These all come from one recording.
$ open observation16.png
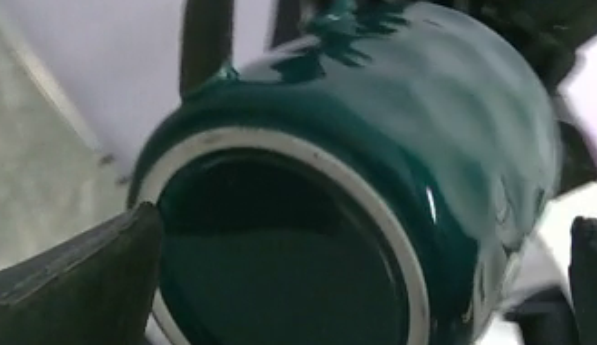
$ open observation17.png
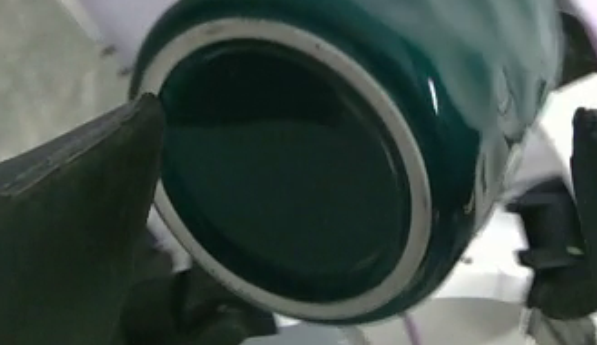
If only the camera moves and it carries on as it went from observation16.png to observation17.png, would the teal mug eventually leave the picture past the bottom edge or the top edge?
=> the top edge
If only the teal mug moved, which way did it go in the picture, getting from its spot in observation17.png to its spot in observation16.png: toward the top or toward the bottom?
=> toward the bottom
